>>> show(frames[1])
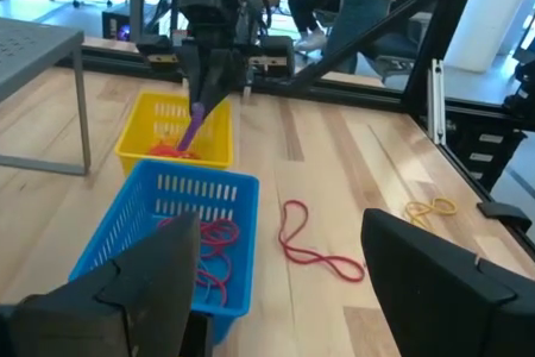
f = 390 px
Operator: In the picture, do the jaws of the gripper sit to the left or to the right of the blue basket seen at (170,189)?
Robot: right
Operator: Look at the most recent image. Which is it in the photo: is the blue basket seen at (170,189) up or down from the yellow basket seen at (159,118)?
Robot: down
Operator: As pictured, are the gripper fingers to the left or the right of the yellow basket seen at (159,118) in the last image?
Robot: right
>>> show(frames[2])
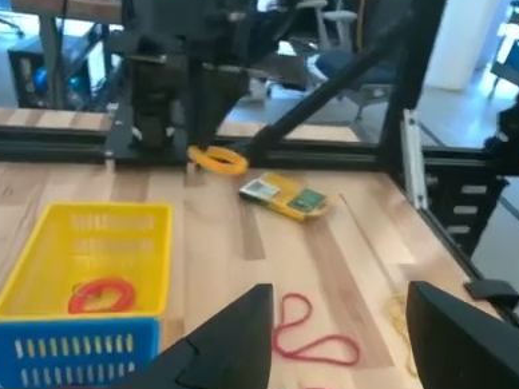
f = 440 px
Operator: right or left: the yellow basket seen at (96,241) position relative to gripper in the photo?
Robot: left
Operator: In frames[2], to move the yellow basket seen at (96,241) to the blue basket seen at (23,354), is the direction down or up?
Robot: down
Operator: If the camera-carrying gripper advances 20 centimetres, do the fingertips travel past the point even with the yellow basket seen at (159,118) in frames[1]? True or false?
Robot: False.
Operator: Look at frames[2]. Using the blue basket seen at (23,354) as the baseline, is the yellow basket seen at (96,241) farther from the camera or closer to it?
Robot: farther
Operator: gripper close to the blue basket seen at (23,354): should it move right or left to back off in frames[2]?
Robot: right
